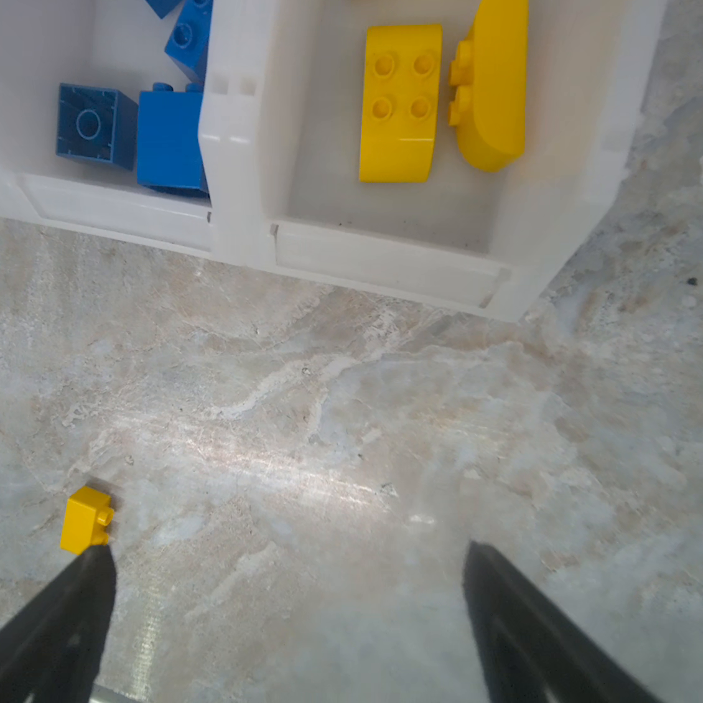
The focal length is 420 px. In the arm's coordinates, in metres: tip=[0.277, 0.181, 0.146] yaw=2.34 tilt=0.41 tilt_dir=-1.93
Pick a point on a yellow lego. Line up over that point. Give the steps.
Yellow lego: at (402, 79)
Spot straight below the gripper: (334, 404)
Offset right in the image: about 0.030 m
Offset up in the image: about 0.142 m
Image right, in the arm's axes = (cos(yaw), sin(yaw)) = (cos(2.34), sin(2.34)) = (-0.696, 0.718)
Image up, in the arm's axes = (-sin(yaw), cos(yaw)) = (-0.718, -0.696)
Move = offset right * image right + offset up * image up = 0.030 * (-0.696, 0.718) + 0.142 * (-0.718, -0.696) = (-0.123, -0.077) m
New position = tip + move = (0.277, 0.181) + (-0.123, -0.077) = (0.154, 0.104) m
Distance to move = sqrt((-0.123)^2 + (-0.077)^2) = 0.145 m
Lined up before moving (within 0.02 m)? 0.145 >= 0.02, so no
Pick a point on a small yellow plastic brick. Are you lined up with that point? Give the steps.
Small yellow plastic brick: at (91, 514)
Spot straight below the gripper: (334, 404)
Offset right in the image: about -0.140 m
Offset up in the image: about -0.064 m
Image right, in the arm's axes = (cos(yaw), sin(yaw)) = (cos(2.34), sin(2.34)) = (-0.696, 0.718)
Image up, in the arm's axes = (-sin(yaw), cos(yaw)) = (-0.718, -0.696)
Move = offset right * image right + offset up * image up = -0.140 * (-0.696, 0.718) + (-0.064) * (-0.718, -0.696) = (0.143, -0.056) m
New position = tip + move = (0.277, 0.181) + (0.143, -0.056) = (0.420, 0.125) m
Distance to move = sqrt(0.143^2 + (-0.056)^2) = 0.154 m
Lined up (within 0.02 m)? 0.154 >= 0.02, so no
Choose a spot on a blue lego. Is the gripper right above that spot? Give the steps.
Blue lego: at (99, 113)
Spot straight below the gripper: (334, 404)
Offset right in the image: about -0.114 m
Offset up in the image: about 0.138 m
Image right, in the arm's axes = (cos(yaw), sin(yaw)) = (cos(2.34), sin(2.34)) = (-0.696, 0.718)
Image up, in the arm's axes = (-sin(yaw), cos(yaw)) = (-0.718, -0.696)
Move = offset right * image right + offset up * image up = -0.114 * (-0.696, 0.718) + 0.138 * (-0.718, -0.696) = (-0.020, -0.178) m
New position = tip + move = (0.277, 0.181) + (-0.020, -0.178) = (0.257, 0.003) m
Distance to move = sqrt((-0.020)^2 + (-0.178)^2) = 0.179 m
Lined up (within 0.02 m)? 0.179 >= 0.02, so no
